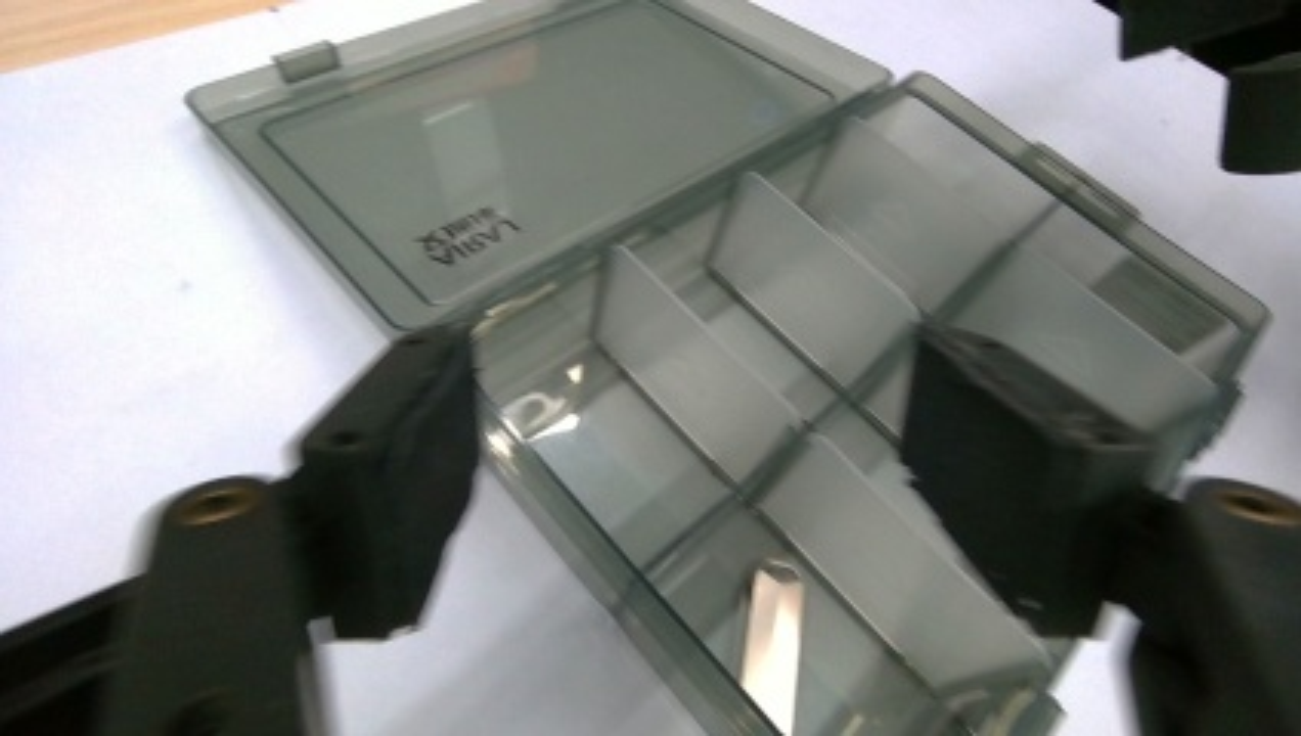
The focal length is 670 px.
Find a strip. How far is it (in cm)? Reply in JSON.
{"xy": [777, 636], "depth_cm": 15.6}
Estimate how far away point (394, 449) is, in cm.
7.0
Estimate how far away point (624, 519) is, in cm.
16.8
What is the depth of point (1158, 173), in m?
0.302
